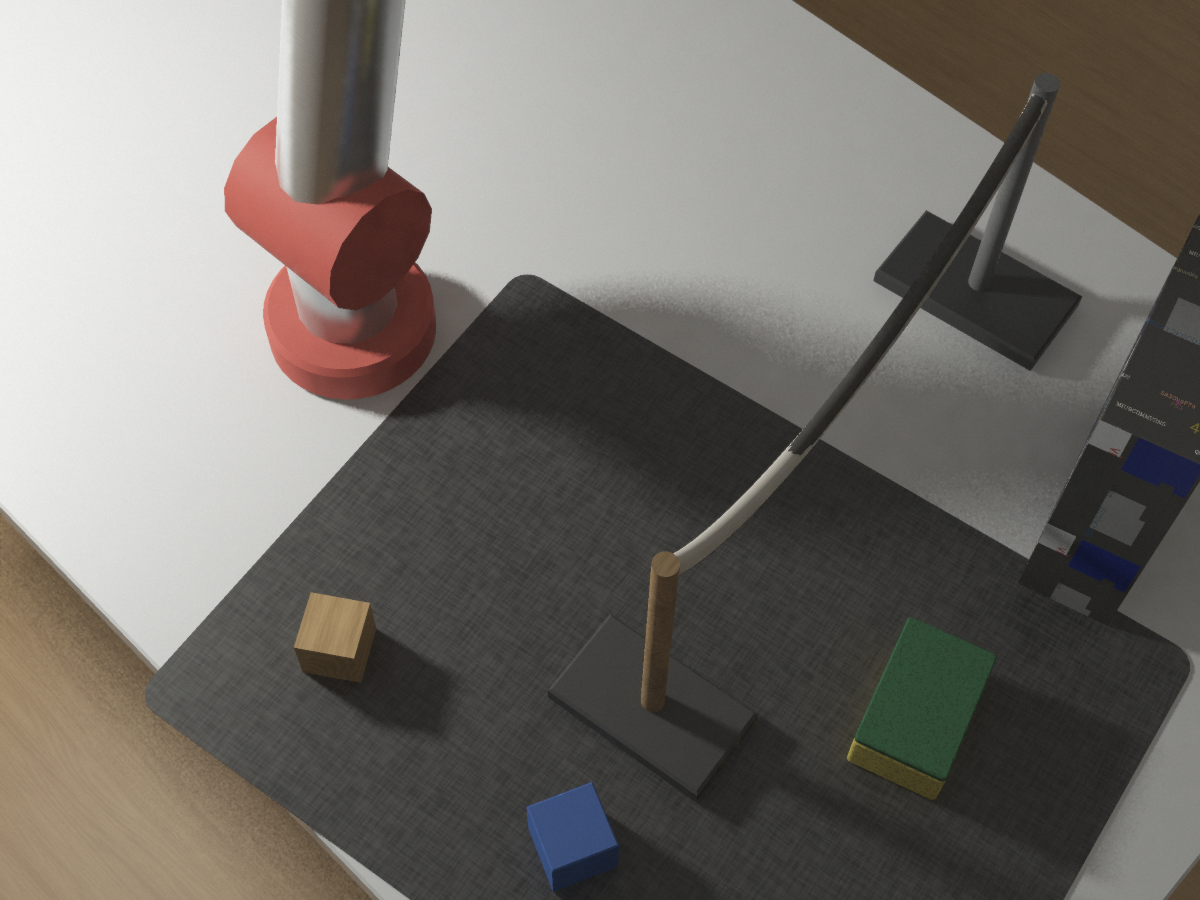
which of the cube at (573, 836) and the surface at (1, 412) does the camera see from farther away
(A) the surface at (1, 412)
(B) the cube at (573, 836)
-> A
Report the depth value at the surface at (959, 675).
(A) 994 millimetres
(B) 4227 millimetres
(C) 2050 millimetres
(D) 8716 millimetres
-> A
how far away is the surface at (614, 689) from the camera in this shot
(A) 1545 millimetres
(B) 2356 millimetres
(C) 1013 millimetres
(D) 664 millimetres
-> C
Nearer to camera: the surface at (717, 694), or the surface at (227, 104)?
(A) the surface at (717, 694)
(B) the surface at (227, 104)
-> A
Depth estimate for the block at (335, 637), please.
(A) 1901 millimetres
(B) 1005 millimetres
-> B
The sponge at (922, 708) is how far from the camera?
(A) 983 millimetres
(B) 2145 millimetres
(C) 4680 millimetres
(D) 10209 millimetres
-> A
Along the viewing direction, how far away is the surface at (323, 250)?
(A) 1001 millimetres
(B) 1483 millimetres
-> A
